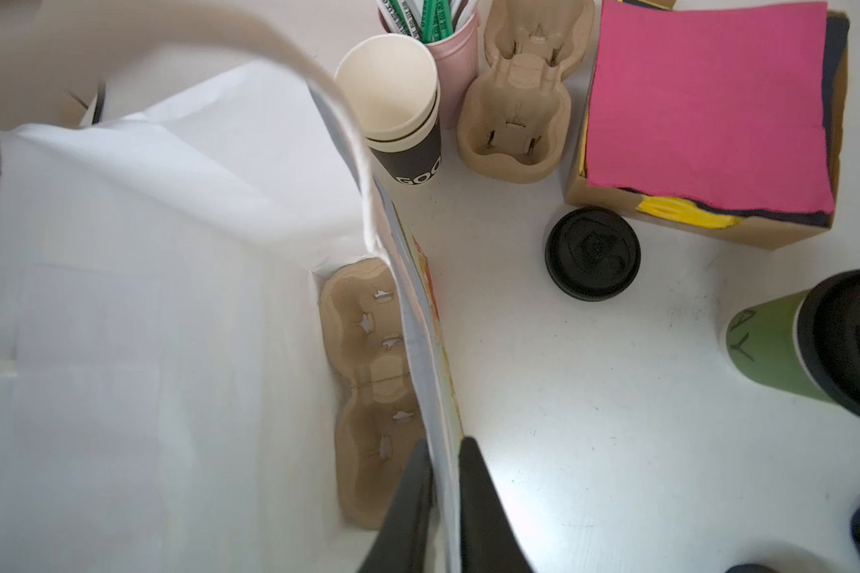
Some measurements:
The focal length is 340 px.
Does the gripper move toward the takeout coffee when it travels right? Yes
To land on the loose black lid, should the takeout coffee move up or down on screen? Up
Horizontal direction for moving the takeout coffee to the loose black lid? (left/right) Left
